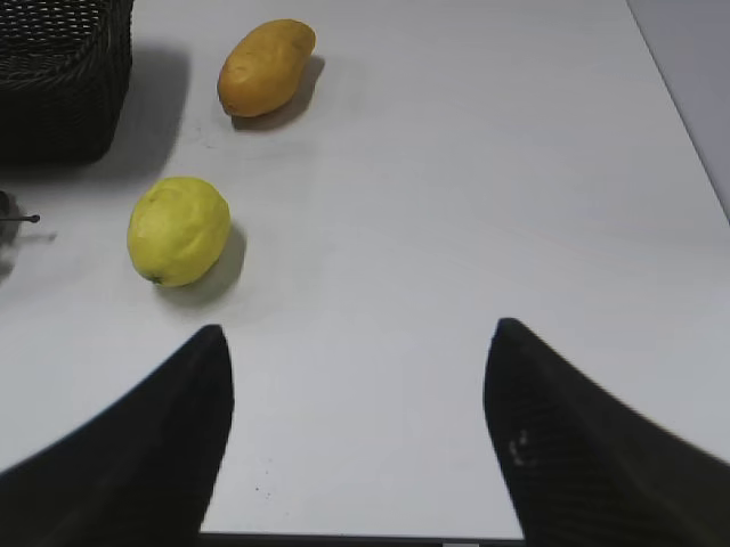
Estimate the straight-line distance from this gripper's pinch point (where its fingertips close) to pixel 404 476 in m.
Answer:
0.214

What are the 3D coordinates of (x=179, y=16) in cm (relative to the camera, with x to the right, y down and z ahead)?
(-19.6, -24.6, 58.8)

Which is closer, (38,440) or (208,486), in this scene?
(208,486)

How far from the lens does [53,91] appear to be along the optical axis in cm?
37.0

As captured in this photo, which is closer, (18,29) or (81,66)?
(81,66)

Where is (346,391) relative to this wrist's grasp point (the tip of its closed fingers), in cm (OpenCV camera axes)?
(-1.2, 5.9, 21.9)

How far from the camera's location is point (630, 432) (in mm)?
79

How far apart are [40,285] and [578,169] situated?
1.344ft

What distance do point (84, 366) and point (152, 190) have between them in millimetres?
118

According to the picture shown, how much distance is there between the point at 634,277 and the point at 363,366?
0.198 meters

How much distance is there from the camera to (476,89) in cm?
51.3

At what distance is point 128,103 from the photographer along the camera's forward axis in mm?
501

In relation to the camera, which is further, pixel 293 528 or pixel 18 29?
pixel 18 29

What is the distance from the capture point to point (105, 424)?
8.1cm

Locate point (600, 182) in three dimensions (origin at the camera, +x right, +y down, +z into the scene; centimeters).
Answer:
(18.3, -5.5, 44.1)

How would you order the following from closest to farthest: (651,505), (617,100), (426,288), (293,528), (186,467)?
(651,505)
(186,467)
(293,528)
(426,288)
(617,100)

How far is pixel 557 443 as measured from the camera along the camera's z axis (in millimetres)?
87

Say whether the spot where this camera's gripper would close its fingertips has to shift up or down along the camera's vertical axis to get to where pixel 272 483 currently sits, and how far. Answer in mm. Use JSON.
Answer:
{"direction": "down", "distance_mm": 102}

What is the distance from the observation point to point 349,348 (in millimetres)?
357

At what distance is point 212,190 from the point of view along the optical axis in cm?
36.3

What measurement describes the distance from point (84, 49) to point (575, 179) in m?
0.368

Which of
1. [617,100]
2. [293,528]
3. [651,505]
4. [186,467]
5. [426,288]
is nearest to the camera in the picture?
[651,505]

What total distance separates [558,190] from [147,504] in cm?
41.1

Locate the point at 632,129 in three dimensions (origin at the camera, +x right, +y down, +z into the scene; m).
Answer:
(0.225, -0.105, 0.478)

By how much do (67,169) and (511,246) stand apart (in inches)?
13.85

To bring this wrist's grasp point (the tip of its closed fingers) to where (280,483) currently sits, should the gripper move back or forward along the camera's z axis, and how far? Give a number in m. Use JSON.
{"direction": "forward", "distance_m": 0.188}

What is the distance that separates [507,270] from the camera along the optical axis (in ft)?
1.287
